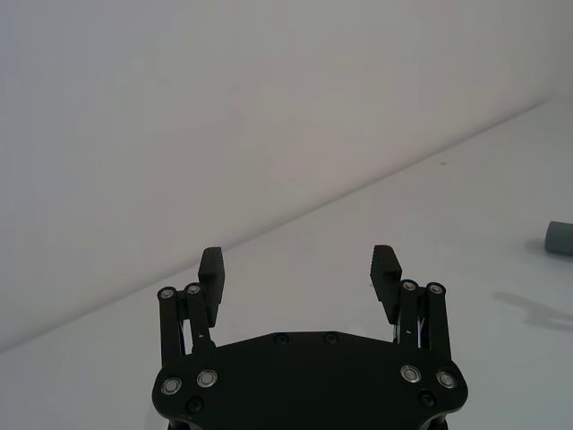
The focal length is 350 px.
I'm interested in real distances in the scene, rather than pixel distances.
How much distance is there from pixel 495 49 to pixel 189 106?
1.577 ft

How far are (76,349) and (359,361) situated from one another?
37.3cm

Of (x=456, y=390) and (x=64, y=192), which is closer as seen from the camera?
(x=456, y=390)

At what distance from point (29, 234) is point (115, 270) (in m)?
0.09

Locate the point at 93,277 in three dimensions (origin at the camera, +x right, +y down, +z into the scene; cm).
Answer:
(-21.4, 6.8, 38.9)

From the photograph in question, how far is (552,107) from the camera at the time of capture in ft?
2.10

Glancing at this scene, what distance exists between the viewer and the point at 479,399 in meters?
0.24

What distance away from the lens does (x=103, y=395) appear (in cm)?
31.3

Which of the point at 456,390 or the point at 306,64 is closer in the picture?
the point at 456,390

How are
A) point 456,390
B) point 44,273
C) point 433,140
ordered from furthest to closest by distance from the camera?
point 433,140, point 44,273, point 456,390

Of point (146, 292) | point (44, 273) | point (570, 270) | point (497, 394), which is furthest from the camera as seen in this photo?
point (146, 292)

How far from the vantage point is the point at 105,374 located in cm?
33.5

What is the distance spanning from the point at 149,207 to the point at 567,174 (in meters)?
0.51

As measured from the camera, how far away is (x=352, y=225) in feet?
1.54

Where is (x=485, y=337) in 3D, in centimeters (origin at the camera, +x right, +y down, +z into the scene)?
(16.0, 9.7, 28.0)

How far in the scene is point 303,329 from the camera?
33.5 cm

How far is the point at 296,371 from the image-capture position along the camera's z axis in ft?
0.33

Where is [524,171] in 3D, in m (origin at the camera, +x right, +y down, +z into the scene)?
(0.328, -0.062, 0.479)

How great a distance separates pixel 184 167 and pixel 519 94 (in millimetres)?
586

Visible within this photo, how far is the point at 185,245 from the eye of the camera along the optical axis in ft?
1.38

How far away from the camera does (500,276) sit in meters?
0.33

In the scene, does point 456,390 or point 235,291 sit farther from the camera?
point 235,291

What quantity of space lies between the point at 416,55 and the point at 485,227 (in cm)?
25.5
